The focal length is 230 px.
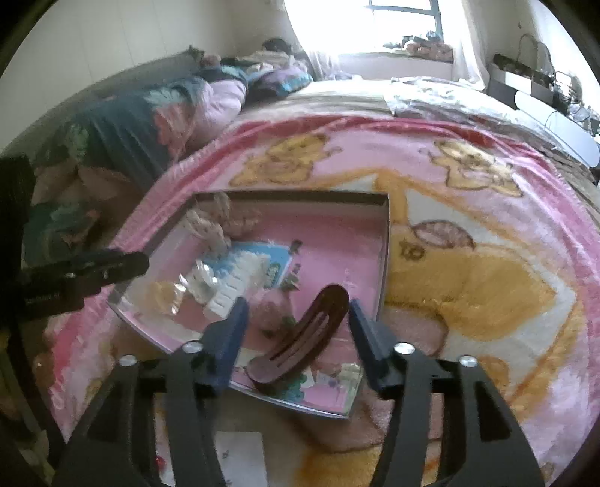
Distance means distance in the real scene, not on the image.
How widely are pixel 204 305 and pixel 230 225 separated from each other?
0.105m

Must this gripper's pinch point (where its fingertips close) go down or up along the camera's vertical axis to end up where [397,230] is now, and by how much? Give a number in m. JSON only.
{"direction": "up", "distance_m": 0.055}

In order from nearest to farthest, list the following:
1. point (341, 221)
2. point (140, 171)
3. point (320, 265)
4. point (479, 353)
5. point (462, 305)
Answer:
point (479, 353) → point (462, 305) → point (320, 265) → point (341, 221) → point (140, 171)

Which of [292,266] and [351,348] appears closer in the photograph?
[351,348]

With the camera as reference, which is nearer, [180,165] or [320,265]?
[320,265]

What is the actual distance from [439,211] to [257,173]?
317mm

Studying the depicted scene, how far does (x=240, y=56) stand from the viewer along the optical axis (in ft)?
6.002

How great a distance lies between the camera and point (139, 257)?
135 millimetres

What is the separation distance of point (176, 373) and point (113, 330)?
0.274 meters

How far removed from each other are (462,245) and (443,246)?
25 mm

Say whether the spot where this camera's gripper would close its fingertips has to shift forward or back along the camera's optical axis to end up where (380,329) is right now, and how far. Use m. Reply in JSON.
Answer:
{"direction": "back", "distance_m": 0.038}

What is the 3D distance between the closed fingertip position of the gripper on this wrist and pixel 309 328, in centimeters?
6.1

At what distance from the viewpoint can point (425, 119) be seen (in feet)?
1.517

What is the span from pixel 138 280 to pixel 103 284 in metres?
0.177

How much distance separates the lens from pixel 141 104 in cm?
37.1

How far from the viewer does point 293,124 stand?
20.98 inches

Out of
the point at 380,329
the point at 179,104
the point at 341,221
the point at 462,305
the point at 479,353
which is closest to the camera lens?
the point at 380,329

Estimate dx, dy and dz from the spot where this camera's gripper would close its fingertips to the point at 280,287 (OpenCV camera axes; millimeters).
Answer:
(-15, -2, 60)

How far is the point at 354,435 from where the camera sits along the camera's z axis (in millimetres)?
120

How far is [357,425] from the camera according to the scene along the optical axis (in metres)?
0.126

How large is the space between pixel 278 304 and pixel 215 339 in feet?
0.312

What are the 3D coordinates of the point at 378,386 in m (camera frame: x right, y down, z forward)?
(0.028, 0.048, 0.065)

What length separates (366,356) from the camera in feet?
0.272

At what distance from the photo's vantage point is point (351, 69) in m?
1.924

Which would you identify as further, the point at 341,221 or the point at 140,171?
the point at 140,171

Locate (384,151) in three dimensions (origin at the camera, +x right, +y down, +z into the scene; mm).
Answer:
(163, -178, 385)

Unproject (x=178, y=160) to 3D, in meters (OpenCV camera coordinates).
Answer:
(-0.302, -0.218, 0.501)
